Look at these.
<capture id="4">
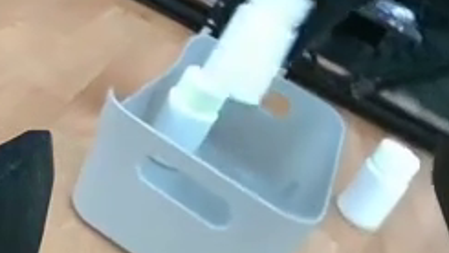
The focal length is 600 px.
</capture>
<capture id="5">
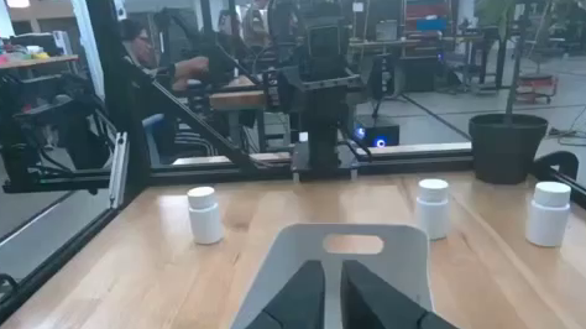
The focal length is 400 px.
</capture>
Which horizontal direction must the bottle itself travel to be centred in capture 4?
Left
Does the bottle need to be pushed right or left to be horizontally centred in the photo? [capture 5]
Right
